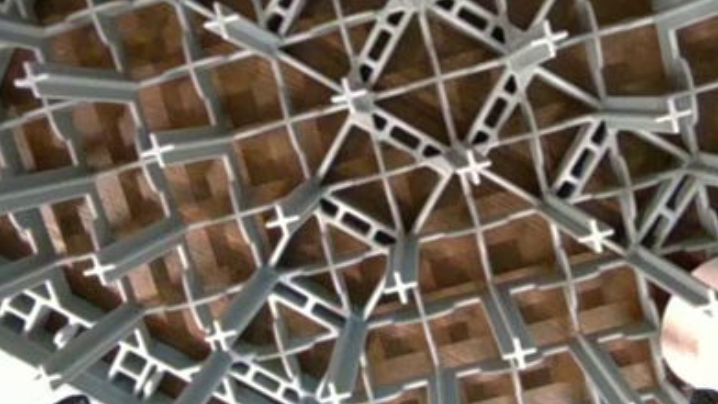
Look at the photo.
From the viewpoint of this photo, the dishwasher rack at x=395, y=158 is 12 in away.
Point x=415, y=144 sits 12 in from the camera.
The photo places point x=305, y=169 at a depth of 12 in.
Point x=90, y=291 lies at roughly 13 in from the camera.
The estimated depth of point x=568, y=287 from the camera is 11 in.
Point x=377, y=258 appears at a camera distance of 12 in.
